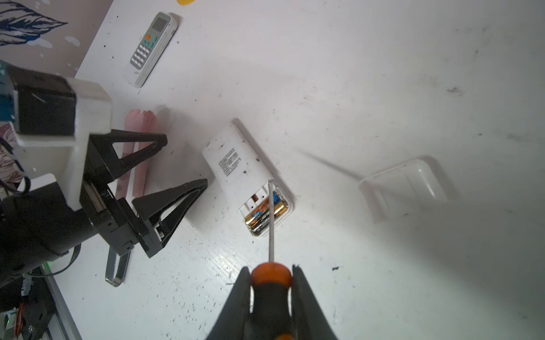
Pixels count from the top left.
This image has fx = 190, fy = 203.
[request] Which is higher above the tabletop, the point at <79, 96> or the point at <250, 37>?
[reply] point at <79, 96>
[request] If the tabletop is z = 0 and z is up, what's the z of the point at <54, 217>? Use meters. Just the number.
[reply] 0.113
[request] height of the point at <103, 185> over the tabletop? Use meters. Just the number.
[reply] 0.086
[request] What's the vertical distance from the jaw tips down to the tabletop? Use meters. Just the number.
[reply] 0.100
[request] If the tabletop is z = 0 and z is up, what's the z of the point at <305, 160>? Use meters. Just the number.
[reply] 0.000
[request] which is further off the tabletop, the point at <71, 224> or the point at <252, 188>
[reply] point at <71, 224>
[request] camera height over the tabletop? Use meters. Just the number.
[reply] 0.195
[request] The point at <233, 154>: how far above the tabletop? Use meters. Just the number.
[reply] 0.018
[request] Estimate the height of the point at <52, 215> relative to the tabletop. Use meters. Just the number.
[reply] 0.115
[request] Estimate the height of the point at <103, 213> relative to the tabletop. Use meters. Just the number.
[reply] 0.098
